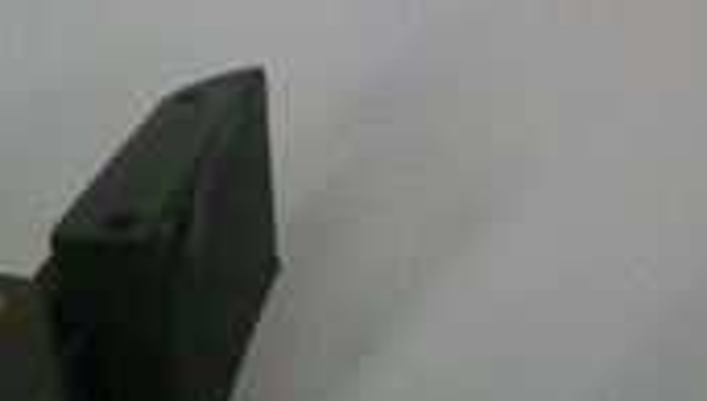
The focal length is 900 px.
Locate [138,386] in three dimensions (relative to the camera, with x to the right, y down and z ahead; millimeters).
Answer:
(-16, 14, 74)

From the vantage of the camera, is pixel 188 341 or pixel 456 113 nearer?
pixel 188 341

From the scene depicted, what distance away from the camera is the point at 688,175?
16.2 centimetres

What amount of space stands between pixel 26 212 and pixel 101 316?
0.06 m

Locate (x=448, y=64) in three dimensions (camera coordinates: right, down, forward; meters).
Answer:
(0.017, -0.024, 0.157)

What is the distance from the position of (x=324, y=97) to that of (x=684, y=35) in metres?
0.08

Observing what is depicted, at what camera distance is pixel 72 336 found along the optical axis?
7.3cm

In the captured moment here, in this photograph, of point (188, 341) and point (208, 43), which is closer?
point (188, 341)

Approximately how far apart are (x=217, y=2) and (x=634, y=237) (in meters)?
0.08

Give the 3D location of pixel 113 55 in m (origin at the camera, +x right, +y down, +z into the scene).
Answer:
(-0.037, -0.023, 0.141)

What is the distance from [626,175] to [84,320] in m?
0.11

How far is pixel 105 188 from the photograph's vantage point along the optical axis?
77 millimetres

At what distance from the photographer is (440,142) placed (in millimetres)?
151

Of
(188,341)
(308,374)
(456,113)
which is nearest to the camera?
(188,341)

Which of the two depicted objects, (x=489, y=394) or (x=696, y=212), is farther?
(x=696, y=212)

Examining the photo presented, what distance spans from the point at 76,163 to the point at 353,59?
0.155 ft

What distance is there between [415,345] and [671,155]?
0.06m

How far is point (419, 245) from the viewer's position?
143mm

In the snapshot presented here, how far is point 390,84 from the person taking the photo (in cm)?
15.2

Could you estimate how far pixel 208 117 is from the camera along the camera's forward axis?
0.09 meters

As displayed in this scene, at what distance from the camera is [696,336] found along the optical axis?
5.94 inches

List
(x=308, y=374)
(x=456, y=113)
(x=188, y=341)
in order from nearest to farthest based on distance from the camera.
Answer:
(x=188, y=341), (x=308, y=374), (x=456, y=113)

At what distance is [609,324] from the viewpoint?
147mm
